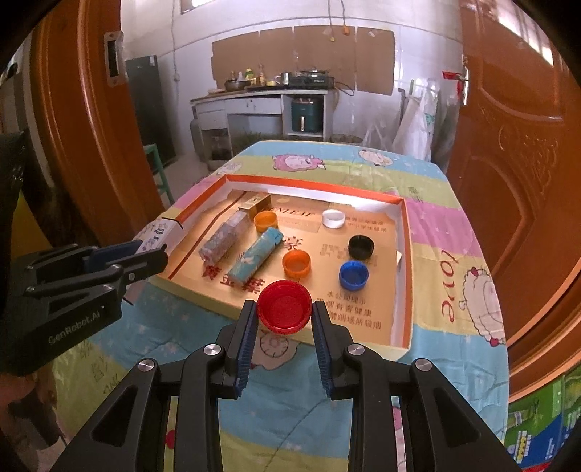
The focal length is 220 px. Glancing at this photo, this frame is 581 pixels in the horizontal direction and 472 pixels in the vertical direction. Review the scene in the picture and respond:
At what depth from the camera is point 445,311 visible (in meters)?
0.192

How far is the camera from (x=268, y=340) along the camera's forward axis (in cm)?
19.0

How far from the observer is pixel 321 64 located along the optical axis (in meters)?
1.484

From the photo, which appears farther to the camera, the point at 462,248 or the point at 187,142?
the point at 187,142

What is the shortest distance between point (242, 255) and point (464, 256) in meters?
0.310

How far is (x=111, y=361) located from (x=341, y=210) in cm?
36.2

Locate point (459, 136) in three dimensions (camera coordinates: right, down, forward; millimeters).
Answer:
(762, -494, 676)

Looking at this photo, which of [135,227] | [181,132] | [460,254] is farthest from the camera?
[181,132]

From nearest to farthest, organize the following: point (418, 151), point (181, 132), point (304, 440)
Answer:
point (304, 440), point (418, 151), point (181, 132)

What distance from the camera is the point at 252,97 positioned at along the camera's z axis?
4.747 feet

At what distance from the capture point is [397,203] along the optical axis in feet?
0.973

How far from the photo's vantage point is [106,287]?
86 mm

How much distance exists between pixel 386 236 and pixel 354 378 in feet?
0.781

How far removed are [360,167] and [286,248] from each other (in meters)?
0.300

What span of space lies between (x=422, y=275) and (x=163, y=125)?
3.001 metres

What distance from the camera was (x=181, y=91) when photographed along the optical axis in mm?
1994

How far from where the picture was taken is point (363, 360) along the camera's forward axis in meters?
0.072

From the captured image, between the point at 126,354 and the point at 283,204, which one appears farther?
the point at 283,204

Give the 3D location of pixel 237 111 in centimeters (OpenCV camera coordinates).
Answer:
(-40.4, -112.5, 156.4)

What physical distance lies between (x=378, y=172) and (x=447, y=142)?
4.154 feet

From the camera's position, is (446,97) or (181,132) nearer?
(446,97)

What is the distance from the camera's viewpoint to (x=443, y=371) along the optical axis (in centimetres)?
14.7

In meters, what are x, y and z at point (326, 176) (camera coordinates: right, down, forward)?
(0.078, -0.141, 0.419)
